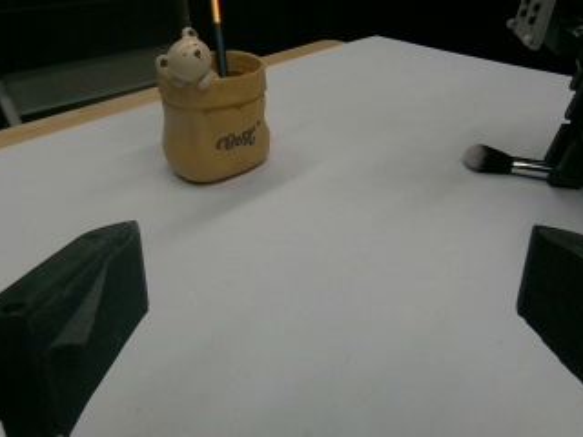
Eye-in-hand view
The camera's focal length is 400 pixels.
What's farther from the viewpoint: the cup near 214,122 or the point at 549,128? point at 549,128
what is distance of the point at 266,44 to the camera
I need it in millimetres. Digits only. 1902
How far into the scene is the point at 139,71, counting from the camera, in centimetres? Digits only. 169.2
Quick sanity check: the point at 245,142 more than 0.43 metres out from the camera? nope
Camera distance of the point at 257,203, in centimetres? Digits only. 28.4
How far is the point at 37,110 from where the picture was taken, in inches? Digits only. 58.8
